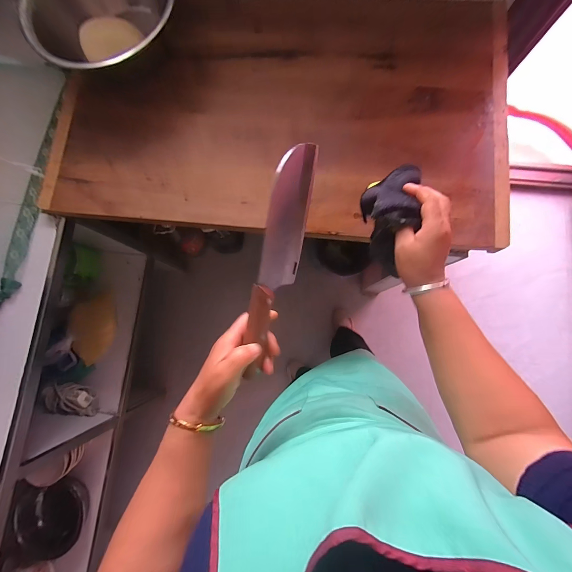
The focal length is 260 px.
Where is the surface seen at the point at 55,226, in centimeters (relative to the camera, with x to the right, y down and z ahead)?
(-53.7, -13.8, 61.5)

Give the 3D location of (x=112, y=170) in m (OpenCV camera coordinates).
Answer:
(-0.395, -0.264, 0.602)

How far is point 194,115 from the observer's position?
0.592 meters

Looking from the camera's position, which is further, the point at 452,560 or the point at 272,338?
the point at 272,338

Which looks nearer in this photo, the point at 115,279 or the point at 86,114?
the point at 86,114

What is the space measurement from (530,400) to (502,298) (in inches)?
47.92

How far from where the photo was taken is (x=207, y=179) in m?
0.578

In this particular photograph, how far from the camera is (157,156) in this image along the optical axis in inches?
23.58

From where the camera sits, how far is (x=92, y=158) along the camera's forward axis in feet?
2.016

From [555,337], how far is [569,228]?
0.504m

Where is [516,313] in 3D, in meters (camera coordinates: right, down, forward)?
(1.066, 0.129, 1.220)

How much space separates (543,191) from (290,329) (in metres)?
1.394

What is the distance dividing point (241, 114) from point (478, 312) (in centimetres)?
130.5

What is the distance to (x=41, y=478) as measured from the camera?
692 mm

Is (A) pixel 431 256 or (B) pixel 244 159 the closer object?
(A) pixel 431 256

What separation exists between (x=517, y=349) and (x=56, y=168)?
1784 mm

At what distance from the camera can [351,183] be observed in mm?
570

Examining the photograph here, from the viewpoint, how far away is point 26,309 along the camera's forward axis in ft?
1.954

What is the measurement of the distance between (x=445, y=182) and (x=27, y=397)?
101.3 cm

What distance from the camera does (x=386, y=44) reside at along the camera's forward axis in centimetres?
60.6

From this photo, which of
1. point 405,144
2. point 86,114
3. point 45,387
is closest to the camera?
point 405,144

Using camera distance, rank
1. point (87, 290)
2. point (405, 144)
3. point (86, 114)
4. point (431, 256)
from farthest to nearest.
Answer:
point (87, 290)
point (86, 114)
point (405, 144)
point (431, 256)

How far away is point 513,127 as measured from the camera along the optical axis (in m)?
1.403
